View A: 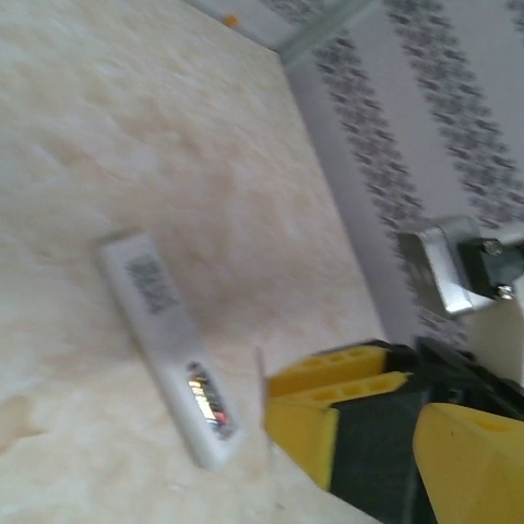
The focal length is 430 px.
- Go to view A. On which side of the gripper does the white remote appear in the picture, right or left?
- Left
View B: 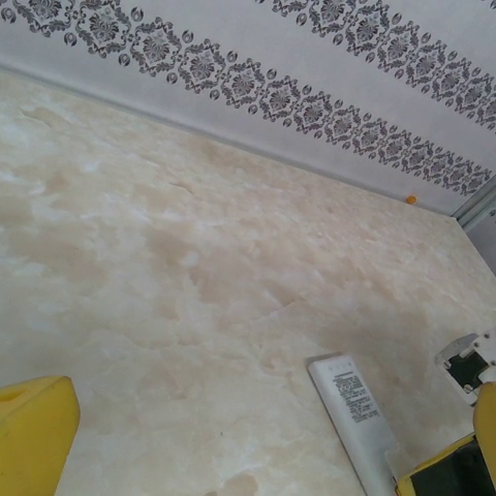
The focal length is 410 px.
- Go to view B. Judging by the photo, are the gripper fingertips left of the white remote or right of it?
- Left
